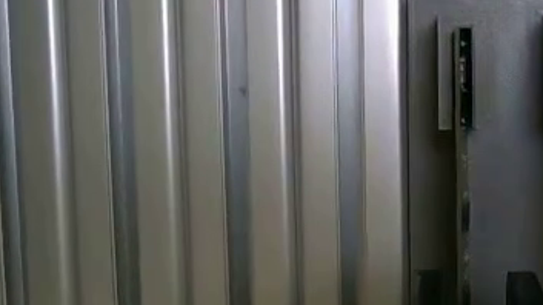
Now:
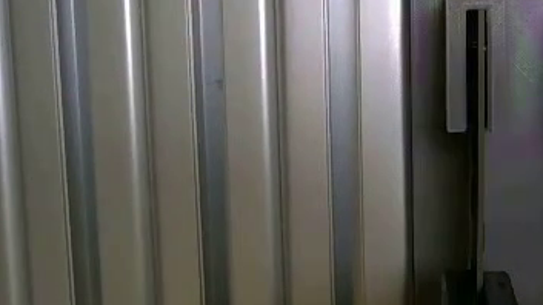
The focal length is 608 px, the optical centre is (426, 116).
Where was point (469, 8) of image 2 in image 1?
[457, 27]
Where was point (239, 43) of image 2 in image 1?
[261, 58]
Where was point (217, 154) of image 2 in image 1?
[241, 153]
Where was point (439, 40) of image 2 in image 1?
[431, 54]
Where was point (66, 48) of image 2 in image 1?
[112, 62]
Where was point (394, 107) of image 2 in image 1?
[394, 111]
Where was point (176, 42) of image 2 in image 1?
[206, 57]
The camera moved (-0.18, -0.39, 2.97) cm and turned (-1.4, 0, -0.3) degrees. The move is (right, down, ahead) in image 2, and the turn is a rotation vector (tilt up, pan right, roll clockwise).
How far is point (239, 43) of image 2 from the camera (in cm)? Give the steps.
In image 1: (261, 58)
Lens distortion: small
Without the rotation = (261, 58) rotated by (1.4, 0, 0.3) degrees = (261, 42)
Parallax in x = 261 − 239 = 22 px
Pixels from centre = 261 − 426 = -165 px
Depth = (focal length × move right − pixels from centre × move ahead) ÷ parallax = (608 × (-0.18) − (-165) × 2.97) ÷ 22 = (-109.44 − (-490.05)) ÷ 22 = 380.61 ÷ 22 = 17.3 cm
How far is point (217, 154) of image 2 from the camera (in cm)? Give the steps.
In image 1: (241, 153)
Lens distortion: small
Without the rotation = (241, 153) rotated by (1.4, 0, 0.3) degrees = (241, 137)
Parallax in x = 241 − 217 = 24 px
Pixels from centre = 241 − 426 = -185 px
Depth = (focal length × move right − pixels from centre × move ahead) ÷ parallax = (608 × (-0.18) − (-185) × 2.97) ÷ 24 = (-109.44 − (-549.45)) ÷ 24 = 440.01 ÷ 24 = 18.3 cm
